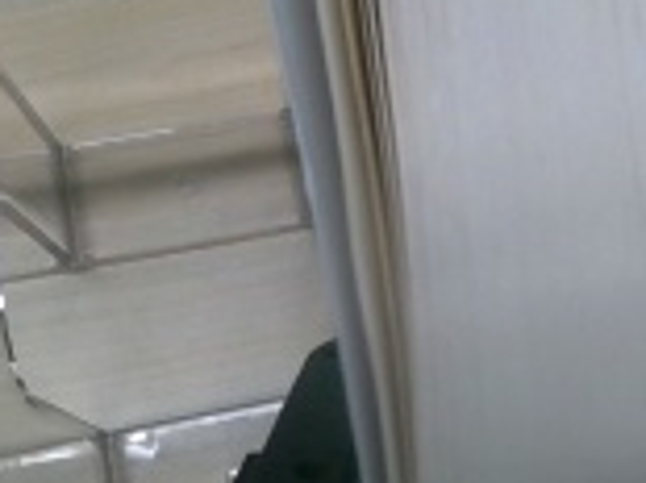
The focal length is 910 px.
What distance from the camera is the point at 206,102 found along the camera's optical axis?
32.1cm

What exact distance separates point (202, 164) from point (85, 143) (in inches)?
1.50

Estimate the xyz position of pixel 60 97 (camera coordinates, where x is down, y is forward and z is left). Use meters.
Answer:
(-0.046, 0.322, 0.085)

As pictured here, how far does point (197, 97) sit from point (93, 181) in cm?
4.4

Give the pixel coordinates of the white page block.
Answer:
[643, 326]

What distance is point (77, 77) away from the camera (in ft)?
1.065

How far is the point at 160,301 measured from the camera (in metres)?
0.301

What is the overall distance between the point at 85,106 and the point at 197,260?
65mm

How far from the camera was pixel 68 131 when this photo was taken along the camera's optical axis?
0.318 meters

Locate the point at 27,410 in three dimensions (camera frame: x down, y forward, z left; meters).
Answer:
(0.041, 0.224, 0.069)

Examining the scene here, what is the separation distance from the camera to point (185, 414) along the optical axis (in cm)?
29.0

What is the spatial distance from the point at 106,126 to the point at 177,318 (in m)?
0.070

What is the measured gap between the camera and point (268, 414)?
289mm

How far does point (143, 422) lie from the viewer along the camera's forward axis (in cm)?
28.9

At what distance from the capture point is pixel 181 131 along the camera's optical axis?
12.54 inches
